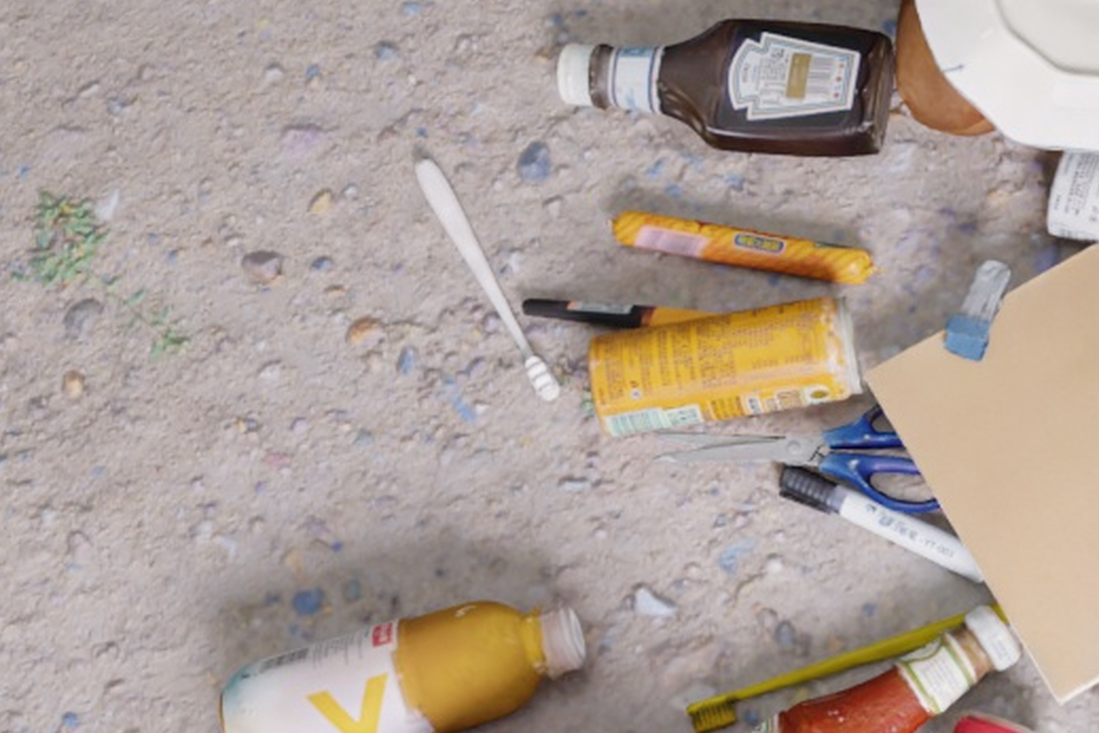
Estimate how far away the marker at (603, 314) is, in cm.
111.2
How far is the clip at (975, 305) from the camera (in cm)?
104.6
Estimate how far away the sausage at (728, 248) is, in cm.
111.4
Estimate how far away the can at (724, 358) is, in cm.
107.1
